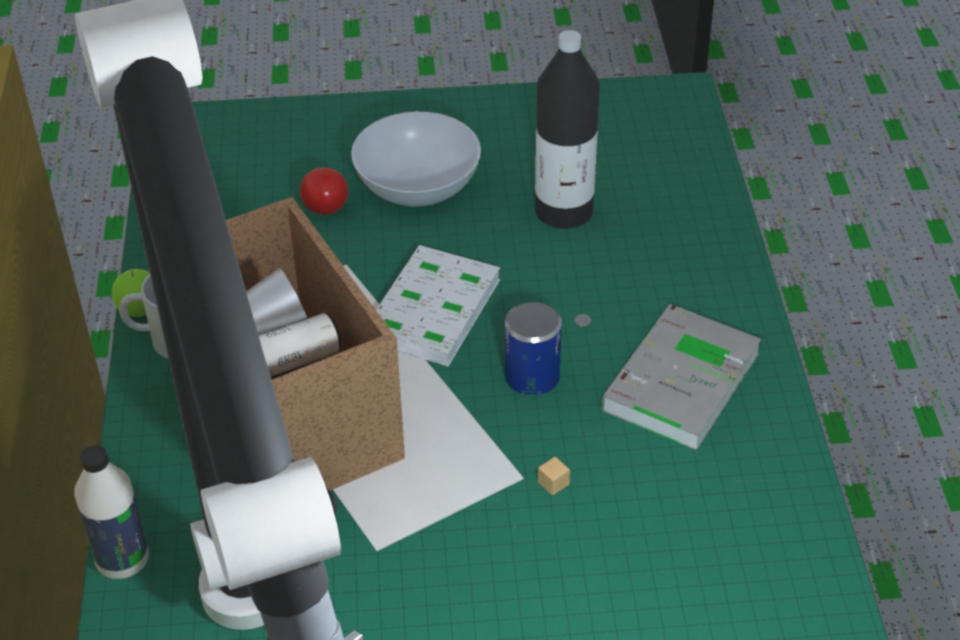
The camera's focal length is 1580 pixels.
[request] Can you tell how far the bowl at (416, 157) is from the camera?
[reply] That's 2.5 meters.
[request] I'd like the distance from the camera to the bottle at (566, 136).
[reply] I'd estimate 2.2 meters.
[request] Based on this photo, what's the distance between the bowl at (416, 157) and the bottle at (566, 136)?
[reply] ~0.3 meters
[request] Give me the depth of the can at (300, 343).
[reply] Somewhere near 2.0 meters.
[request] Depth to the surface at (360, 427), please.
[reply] I'd estimate 1.9 meters.
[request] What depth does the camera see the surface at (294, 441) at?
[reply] I'd say 1.9 meters.
